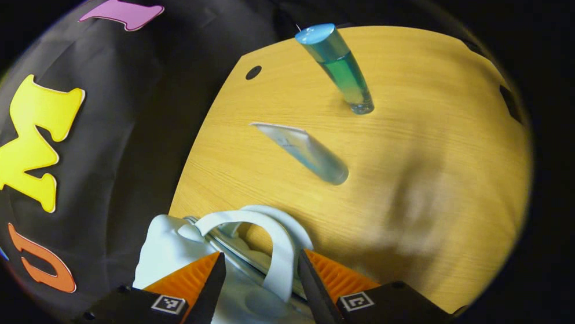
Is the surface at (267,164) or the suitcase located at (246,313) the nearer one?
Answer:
the suitcase located at (246,313)
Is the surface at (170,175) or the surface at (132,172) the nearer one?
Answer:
the surface at (132,172)
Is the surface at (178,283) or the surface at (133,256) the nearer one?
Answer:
the surface at (178,283)
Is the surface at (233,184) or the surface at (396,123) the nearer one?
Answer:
the surface at (396,123)
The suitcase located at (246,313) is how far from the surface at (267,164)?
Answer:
20.4 cm
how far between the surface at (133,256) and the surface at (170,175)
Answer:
29.4 cm
